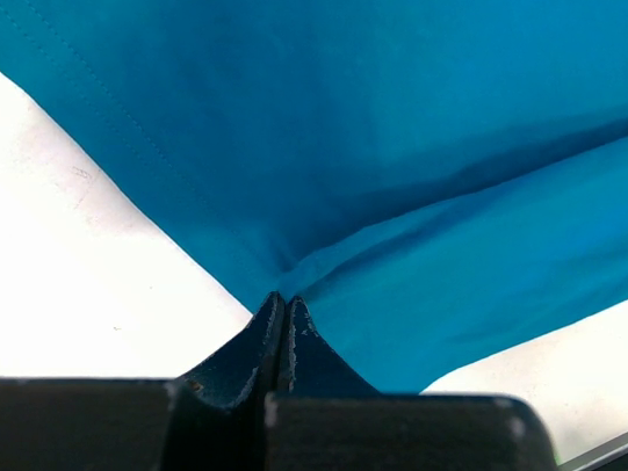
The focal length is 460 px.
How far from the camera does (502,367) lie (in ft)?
0.853

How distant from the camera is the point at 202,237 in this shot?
0.583 feet

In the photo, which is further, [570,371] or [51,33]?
[570,371]

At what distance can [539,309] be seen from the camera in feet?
0.787

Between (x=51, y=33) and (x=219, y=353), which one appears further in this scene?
(x=51, y=33)

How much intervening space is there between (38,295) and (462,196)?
0.582 ft

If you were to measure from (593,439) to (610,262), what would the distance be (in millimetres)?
172

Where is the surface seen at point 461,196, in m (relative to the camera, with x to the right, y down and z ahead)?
(0.062, -0.016, 0.194)

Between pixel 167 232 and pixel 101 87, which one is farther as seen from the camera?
pixel 167 232

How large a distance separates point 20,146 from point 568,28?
195 mm

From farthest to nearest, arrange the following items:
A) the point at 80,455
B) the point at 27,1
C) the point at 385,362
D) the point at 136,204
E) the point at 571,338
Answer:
the point at 571,338 > the point at 385,362 > the point at 136,204 > the point at 27,1 > the point at 80,455

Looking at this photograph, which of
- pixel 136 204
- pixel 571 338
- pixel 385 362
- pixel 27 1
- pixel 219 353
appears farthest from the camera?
pixel 571 338

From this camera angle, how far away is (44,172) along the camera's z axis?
0.503ft

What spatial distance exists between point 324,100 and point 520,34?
7.4 centimetres

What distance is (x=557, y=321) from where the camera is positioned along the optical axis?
0.247m

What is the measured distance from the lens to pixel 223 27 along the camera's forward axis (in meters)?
0.143

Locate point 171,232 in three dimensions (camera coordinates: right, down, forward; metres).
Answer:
(-0.055, -0.001, 0.173)

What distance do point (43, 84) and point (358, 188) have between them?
11.3cm

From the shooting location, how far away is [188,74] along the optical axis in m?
0.148

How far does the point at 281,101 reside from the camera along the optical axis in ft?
0.519

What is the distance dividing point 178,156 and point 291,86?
0.047m

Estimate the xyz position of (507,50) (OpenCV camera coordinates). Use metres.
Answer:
(0.070, -0.067, 0.166)

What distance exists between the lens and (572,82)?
0.582 ft
